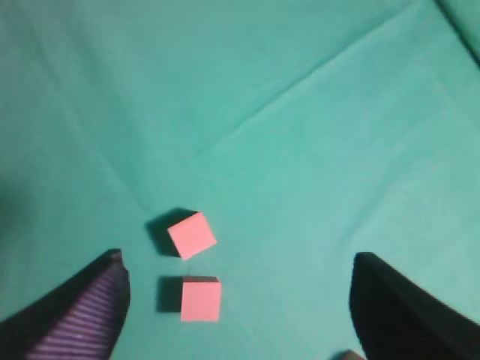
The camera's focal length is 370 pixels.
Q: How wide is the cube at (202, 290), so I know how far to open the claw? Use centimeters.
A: 3 centimeters
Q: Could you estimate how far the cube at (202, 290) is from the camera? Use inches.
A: 12 inches
